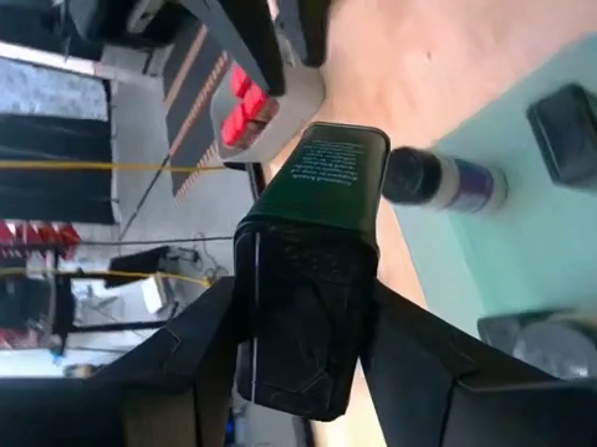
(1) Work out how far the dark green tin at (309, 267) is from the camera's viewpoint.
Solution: Approx. 9 centimetres.
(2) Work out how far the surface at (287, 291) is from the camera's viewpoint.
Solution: Approx. 9 centimetres.
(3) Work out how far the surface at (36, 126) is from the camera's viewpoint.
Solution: Approx. 466 centimetres.
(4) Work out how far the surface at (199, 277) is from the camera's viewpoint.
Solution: Approx. 317 centimetres.
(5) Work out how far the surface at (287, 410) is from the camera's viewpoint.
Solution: Approx. 11 centimetres.
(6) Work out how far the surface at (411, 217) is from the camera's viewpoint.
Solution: Approx. 44 centimetres.
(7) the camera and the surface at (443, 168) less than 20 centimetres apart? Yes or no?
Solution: No.
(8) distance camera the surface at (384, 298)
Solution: Approx. 9 centimetres.
